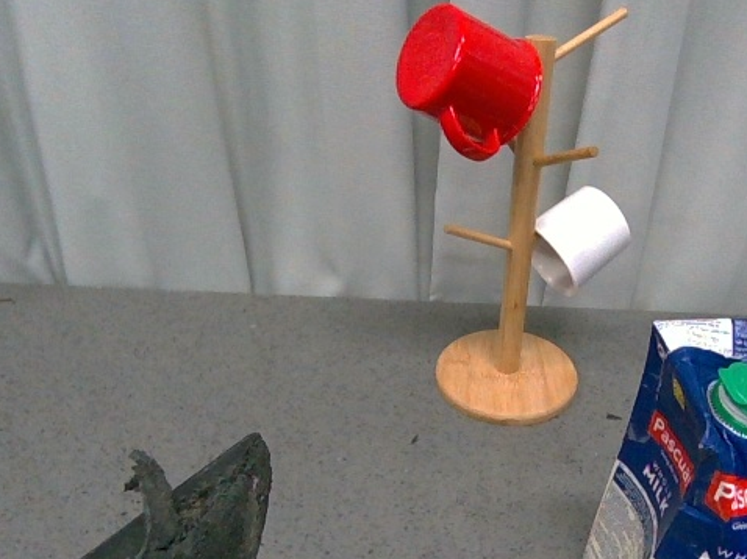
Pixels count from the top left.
**Question:** For alignment with the red mug at (x=469, y=78), what lateral step should the arm take? Measure in cm. Tell me briefly.
**Answer:** Around 0.7 cm to the left.

**Question:** For alignment with the white mug at (x=582, y=238), what lateral step should the arm take? Measure in cm. Tell me briefly.
**Answer:** Around 8.3 cm to the right.

**Question:** How far is the white mug at (x=582, y=238) beyond where the jaws currently end, along the gripper axis? Measure in cm. Tell me briefly.
**Answer:** I'd say 39.4 cm.

**Question:** Along the line the hand is pointing, how far ahead of the fingertips does the red mug at (x=469, y=78) lie? Measure in cm. Tell me briefly.
**Answer:** Still 32.7 cm.

**Question:** In the eye-in-hand camera, how far vertically is the red mug at (x=469, y=78) from the gripper's approach line? Measure in cm. Tell me briefly.
**Answer:** The red mug at (x=469, y=78) is 2.0 cm up.

